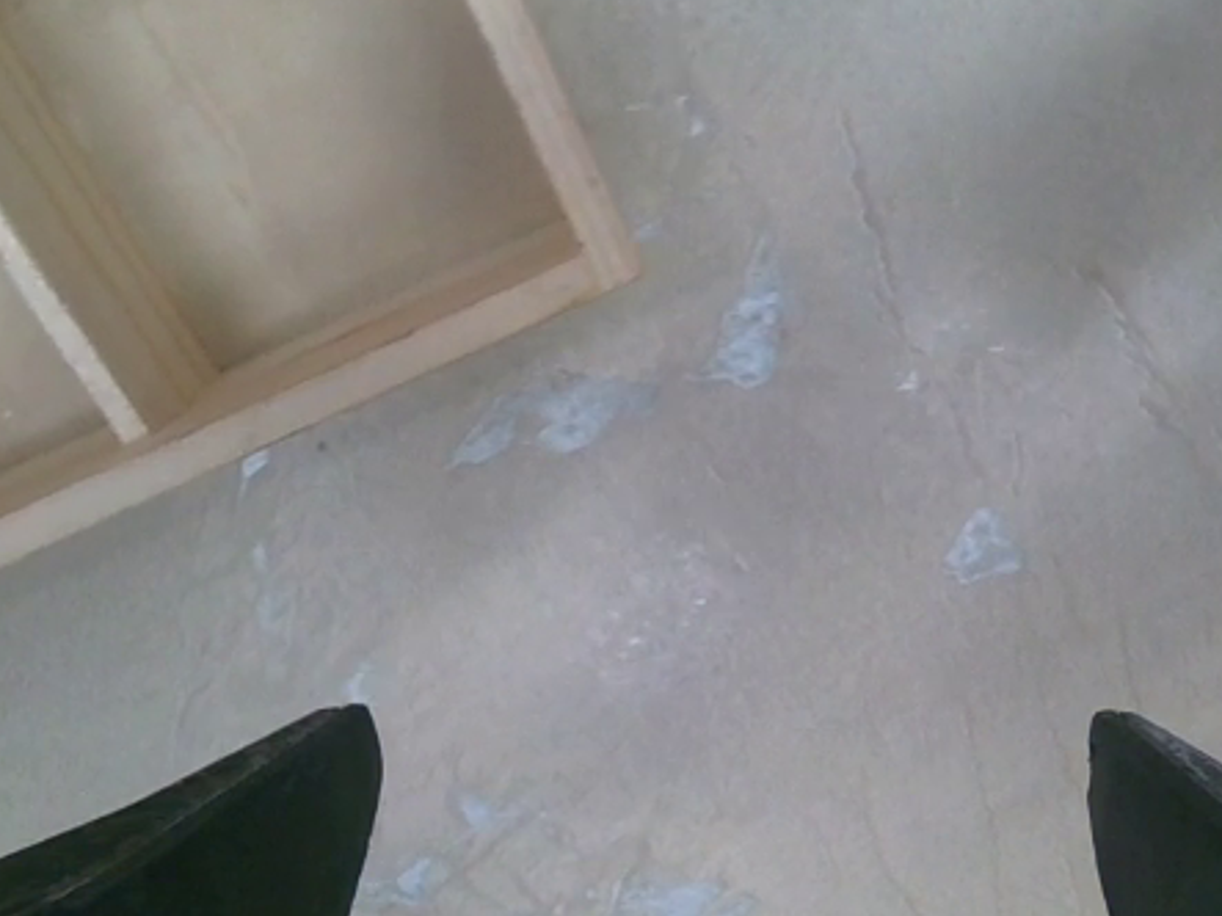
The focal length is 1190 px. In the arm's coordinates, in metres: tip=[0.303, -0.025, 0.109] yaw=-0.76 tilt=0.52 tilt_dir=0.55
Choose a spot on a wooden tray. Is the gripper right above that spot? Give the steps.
Wooden tray: pixel (103, 164)
Going straight down, the gripper lands at: (675, 492)
Offset right in the picture ≈ -0.095 m
Offset up in the picture ≈ 0.064 m
Picture right, in the arm's axes = (cos(yaw), sin(yaw)) = (cos(-0.76), sin(-0.76)) = (0.725, -0.689)
Picture up, in the arm's axes = (-sin(yaw), cos(yaw)) = (0.689, 0.725)
Move = offset right · picture right + offset up · picture up = -0.095 · (0.725, -0.689) + 0.064 · (0.689, 0.725) = (-0.025, 0.112) m
Goal = tip + move = (0.303, -0.025) + (-0.025, 0.112) = (0.278, 0.087) m
Distance to move = √((-0.025)² + 0.112²) = 0.115 m
Lined up (within 0.02 m)? 0.115 ≥ 0.02, so no
